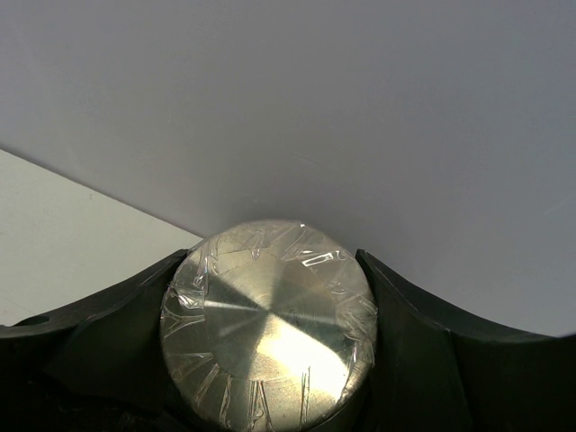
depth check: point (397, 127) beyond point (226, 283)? Yes
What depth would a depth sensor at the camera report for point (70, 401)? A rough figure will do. 7 cm
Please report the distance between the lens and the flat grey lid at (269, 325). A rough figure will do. 10 cm
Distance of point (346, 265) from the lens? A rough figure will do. 11 cm
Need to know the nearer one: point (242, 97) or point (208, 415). Point (208, 415)
